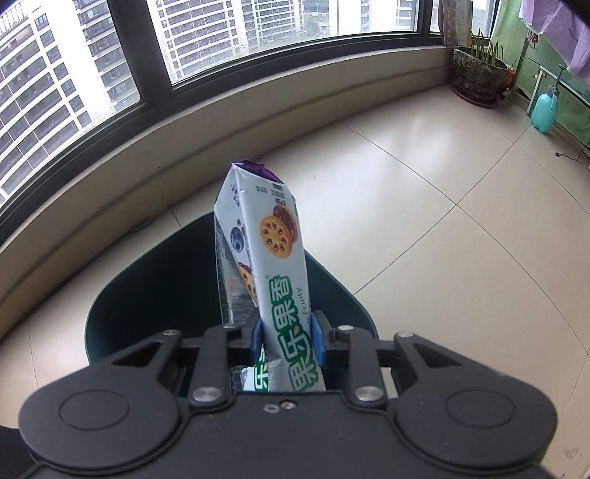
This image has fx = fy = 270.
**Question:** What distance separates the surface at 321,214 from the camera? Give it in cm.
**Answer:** 60.3 cm

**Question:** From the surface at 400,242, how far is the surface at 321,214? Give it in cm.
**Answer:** 18.5 cm

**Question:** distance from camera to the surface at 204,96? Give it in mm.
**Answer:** 561 mm

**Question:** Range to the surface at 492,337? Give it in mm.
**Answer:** 418 mm

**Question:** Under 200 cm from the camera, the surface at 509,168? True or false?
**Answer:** true

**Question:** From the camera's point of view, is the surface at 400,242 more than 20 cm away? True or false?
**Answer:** true

